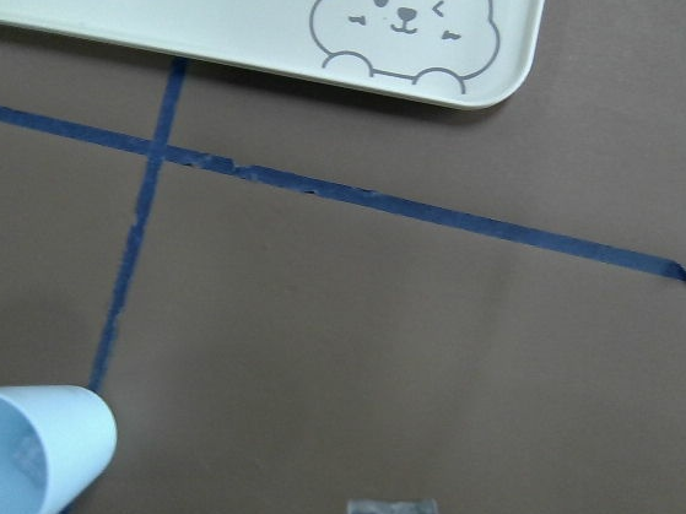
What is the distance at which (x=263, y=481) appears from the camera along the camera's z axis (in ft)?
1.069

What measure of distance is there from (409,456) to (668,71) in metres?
0.264

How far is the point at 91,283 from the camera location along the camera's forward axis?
0.344m

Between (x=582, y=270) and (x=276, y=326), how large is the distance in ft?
0.581

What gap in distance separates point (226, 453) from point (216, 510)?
0.109 feet

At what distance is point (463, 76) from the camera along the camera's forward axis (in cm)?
33.1

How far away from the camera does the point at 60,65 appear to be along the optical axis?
1.170 feet

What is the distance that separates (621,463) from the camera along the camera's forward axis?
309 millimetres

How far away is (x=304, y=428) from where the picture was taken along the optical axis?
12.84 inches

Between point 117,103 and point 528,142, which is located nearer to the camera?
point 528,142

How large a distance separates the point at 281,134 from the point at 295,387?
0.491 feet

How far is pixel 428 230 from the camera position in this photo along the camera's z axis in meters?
0.328

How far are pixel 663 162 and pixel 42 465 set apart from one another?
0.395 m

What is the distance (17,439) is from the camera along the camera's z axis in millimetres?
327

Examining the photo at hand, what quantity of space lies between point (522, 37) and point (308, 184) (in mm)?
151

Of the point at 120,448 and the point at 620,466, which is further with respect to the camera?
the point at 120,448

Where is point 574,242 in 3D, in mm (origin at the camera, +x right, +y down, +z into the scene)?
(131, -8, 321)

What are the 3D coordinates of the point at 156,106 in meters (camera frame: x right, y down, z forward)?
(-0.114, -0.093, 0.349)

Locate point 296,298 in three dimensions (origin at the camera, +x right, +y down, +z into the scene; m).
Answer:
(-0.027, 0.024, 0.332)

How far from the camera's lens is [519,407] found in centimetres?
31.6
